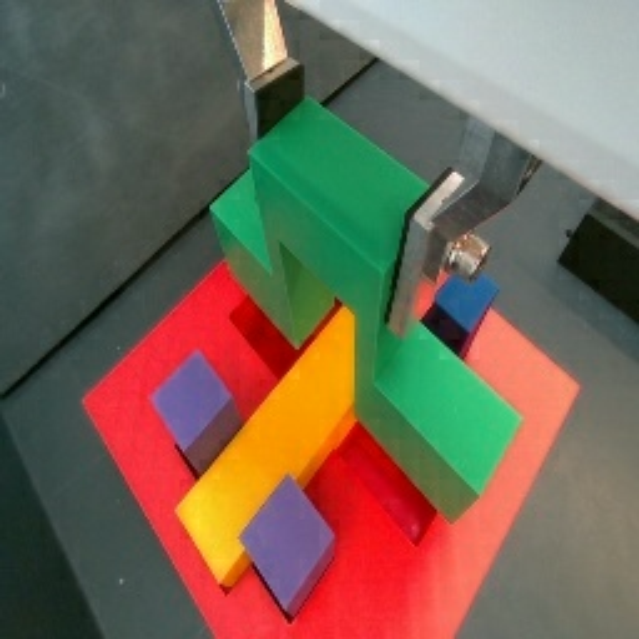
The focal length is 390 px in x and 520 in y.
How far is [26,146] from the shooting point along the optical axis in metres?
0.306

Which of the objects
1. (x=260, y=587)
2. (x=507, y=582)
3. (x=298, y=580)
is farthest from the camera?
(x=507, y=582)

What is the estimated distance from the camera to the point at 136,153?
1.137ft

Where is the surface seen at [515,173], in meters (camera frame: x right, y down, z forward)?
(0.047, -0.026, 0.090)

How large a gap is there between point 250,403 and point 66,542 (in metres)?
0.155

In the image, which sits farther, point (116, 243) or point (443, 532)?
point (116, 243)

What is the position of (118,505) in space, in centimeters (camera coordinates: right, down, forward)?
(-13.9, 9.9, 27.9)

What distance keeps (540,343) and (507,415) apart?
193 millimetres

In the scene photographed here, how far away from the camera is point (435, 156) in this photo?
0.413 metres

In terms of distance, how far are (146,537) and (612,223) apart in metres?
0.395

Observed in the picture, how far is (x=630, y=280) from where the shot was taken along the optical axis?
12.33 inches

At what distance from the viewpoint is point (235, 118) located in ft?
1.286

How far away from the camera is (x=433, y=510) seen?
0.227 m

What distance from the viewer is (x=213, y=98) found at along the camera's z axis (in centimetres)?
37.8

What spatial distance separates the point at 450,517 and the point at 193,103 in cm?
34.1

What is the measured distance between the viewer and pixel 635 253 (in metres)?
0.300

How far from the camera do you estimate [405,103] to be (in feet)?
1.473

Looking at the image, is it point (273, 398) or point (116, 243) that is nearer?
point (273, 398)

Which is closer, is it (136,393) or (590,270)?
(136,393)

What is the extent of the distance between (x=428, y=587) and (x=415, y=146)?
0.332 m

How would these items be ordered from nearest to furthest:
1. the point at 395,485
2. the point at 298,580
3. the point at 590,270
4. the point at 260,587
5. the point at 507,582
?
1. the point at 298,580
2. the point at 260,587
3. the point at 395,485
4. the point at 507,582
5. the point at 590,270

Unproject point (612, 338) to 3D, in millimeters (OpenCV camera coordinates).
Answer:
(249, 10, 320)

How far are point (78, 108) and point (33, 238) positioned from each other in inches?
3.49
